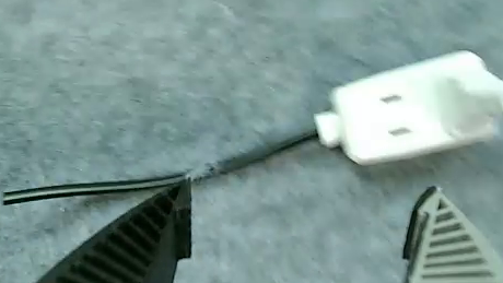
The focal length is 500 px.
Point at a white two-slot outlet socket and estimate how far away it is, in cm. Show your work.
Position in the image: (407, 109)
Edges: (397, 70), (419, 155)
Apparent size = √((419 - 397)² + (155 - 70)²) = 88 px
Real size ≈ 3.0 cm
Depth = focal length · real size / apparent size = 500 · 3.0 / 88 = 17.0 cm
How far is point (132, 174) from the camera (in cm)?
20.2
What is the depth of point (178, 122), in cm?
19.7
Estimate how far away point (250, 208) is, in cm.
19.8
